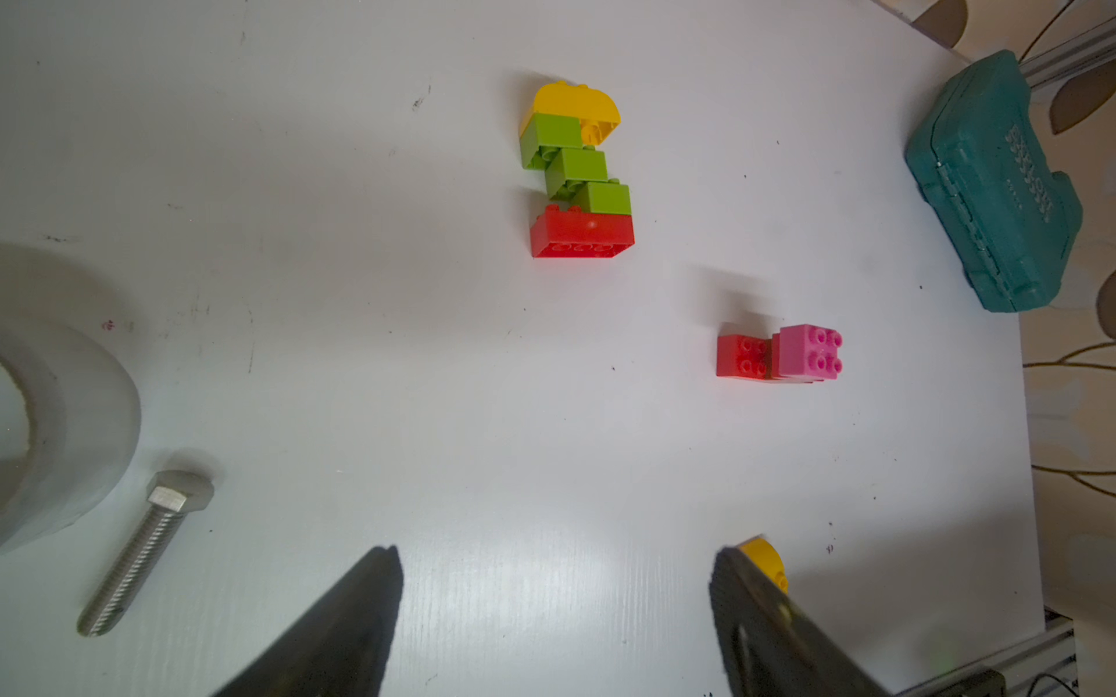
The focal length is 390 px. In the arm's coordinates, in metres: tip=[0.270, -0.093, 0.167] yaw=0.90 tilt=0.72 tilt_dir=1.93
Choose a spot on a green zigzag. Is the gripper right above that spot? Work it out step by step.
Green zigzag: pixel (580, 174)
Where the gripper would land: (450, 471)
Gap right in the image ≈ 0.070 m
Gap up in the image ≈ 0.176 m
Image right, in the arm's axes = (cos(yaw), sin(yaw)) = (cos(0.90), sin(0.90)) = (0.622, 0.783)
Image up, in the arm's axes = (-sin(yaw), cos(yaw)) = (-0.783, 0.622)
Move = gap right × image right + gap up × image up = 0.070 × (0.622, 0.783) + 0.176 × (-0.783, 0.622) = (-0.094, 0.164) m
Goal = tip + move = (0.270, -0.093) + (-0.094, 0.164) = (0.176, 0.071) m
Distance to move = √((-0.094)² + 0.164²) = 0.189 m
Lined up (within 0.02 m)? 0.189 ≥ 0.02, so no
